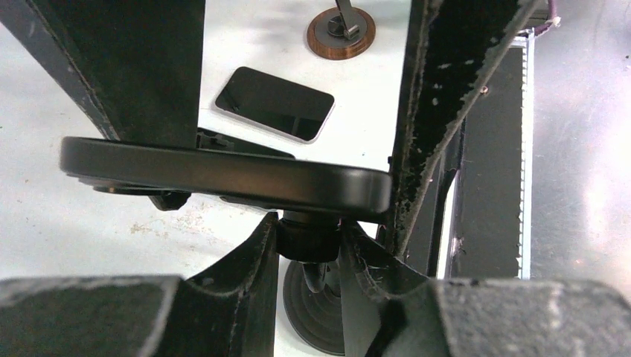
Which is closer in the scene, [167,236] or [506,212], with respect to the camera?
[506,212]

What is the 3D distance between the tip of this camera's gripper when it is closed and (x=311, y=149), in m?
0.232

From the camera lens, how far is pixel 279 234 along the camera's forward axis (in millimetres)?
119

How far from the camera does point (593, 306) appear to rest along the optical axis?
0.032m

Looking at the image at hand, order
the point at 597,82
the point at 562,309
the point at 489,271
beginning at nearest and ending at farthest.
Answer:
the point at 562,309 → the point at 489,271 → the point at 597,82

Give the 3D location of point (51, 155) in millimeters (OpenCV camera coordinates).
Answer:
(-362, -33, 430)

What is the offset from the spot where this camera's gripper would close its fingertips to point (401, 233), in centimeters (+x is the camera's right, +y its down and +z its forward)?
(2.6, -0.2, -5.9)

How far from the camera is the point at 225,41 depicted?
46.6 cm

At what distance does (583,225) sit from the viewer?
296 mm

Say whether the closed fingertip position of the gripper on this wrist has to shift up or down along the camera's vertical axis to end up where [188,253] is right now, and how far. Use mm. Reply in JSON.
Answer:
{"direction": "down", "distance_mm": 64}

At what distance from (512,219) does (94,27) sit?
34.3 cm

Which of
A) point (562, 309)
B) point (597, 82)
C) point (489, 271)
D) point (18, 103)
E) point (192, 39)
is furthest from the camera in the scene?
point (18, 103)

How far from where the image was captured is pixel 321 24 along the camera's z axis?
1.432ft

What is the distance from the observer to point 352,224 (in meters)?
0.121

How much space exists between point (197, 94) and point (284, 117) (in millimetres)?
273

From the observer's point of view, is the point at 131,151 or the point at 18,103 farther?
the point at 18,103

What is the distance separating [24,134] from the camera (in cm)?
45.2

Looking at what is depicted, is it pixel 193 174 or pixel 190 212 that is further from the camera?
pixel 190 212

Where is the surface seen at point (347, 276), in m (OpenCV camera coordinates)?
(0.009, 0.031, 0.101)

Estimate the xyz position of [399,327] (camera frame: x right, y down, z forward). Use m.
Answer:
(0.012, 0.022, 0.048)

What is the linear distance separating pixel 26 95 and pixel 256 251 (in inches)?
23.41

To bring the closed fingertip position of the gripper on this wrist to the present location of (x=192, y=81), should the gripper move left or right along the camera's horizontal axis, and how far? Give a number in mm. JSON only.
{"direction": "left", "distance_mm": 44}

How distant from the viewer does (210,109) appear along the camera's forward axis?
1.375 ft

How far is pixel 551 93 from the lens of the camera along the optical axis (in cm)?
35.5

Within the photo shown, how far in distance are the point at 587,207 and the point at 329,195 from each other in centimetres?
35.2

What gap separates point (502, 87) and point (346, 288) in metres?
0.362

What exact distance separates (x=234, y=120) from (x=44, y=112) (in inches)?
11.88
